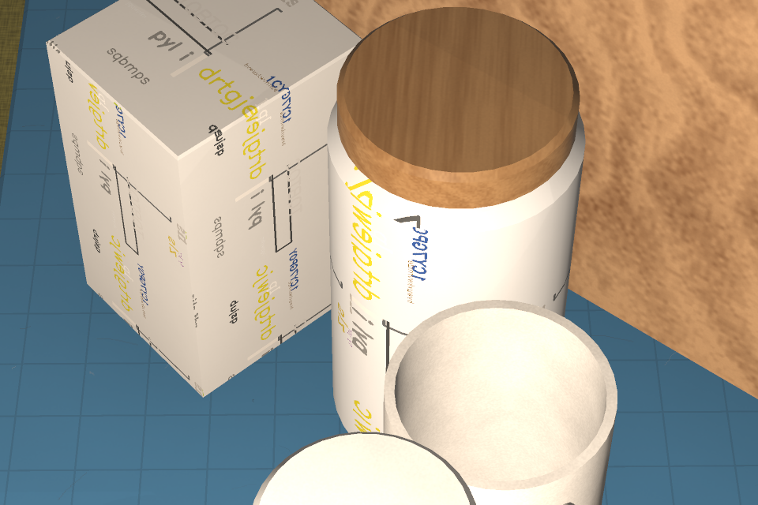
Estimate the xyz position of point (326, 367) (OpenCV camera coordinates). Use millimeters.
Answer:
(-18, 40, 709)

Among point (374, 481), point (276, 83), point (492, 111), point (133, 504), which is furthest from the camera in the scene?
point (133, 504)

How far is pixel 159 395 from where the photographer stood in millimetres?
701

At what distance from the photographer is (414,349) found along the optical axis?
59.1cm

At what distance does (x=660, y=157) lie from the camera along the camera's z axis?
0.652m

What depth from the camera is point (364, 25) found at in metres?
0.709

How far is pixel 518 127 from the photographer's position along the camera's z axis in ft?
1.884

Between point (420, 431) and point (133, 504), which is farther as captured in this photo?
point (133, 504)

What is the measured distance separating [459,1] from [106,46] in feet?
0.381

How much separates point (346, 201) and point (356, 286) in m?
0.035

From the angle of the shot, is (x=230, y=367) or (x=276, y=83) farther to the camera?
(x=230, y=367)

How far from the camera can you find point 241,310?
2.238 feet

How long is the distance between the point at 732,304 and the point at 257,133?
170mm

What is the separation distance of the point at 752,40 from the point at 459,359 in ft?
0.416

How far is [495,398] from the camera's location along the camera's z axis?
0.630 metres

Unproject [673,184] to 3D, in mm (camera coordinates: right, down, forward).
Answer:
(94, -22, 657)

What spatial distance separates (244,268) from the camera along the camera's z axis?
668 millimetres

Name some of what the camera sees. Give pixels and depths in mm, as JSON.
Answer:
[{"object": "box", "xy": [203, 170], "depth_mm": 618}]
